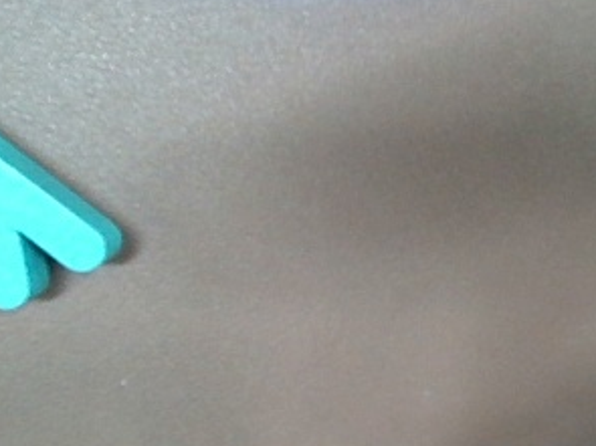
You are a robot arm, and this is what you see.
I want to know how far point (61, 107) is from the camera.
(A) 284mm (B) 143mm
B

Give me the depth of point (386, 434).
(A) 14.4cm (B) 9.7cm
A

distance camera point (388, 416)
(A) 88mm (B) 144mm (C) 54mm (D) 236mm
B

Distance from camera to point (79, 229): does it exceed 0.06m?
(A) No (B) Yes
B

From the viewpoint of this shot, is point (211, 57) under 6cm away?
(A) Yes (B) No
B

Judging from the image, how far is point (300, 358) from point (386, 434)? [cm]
2.2cm

